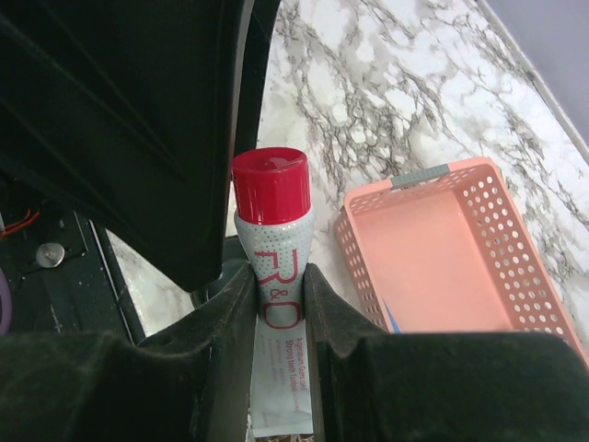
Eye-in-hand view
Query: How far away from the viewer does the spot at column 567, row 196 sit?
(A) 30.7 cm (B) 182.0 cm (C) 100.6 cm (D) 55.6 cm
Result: D
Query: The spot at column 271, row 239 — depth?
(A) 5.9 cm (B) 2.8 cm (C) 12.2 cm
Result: C
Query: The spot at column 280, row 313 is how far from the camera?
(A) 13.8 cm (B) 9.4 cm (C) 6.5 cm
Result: A
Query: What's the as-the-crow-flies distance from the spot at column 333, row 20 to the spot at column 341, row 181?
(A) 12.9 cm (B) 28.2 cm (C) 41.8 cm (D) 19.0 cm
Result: B
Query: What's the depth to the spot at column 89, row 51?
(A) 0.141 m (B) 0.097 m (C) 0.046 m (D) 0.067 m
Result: D
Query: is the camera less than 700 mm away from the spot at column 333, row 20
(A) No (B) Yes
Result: B
